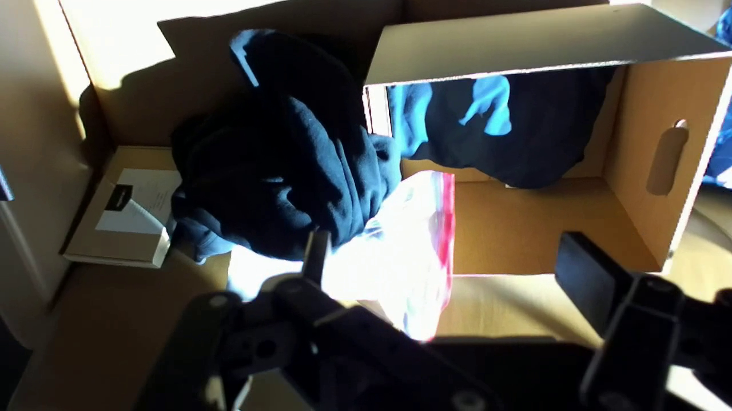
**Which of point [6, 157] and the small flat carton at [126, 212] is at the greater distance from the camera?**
the small flat carton at [126, 212]

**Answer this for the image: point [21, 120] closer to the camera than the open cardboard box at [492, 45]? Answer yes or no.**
no

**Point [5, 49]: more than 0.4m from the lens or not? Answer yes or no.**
yes

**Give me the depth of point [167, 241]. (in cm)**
about 72.2cm

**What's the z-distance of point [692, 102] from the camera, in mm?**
about 510mm

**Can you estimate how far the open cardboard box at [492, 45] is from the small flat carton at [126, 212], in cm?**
about 65.7cm

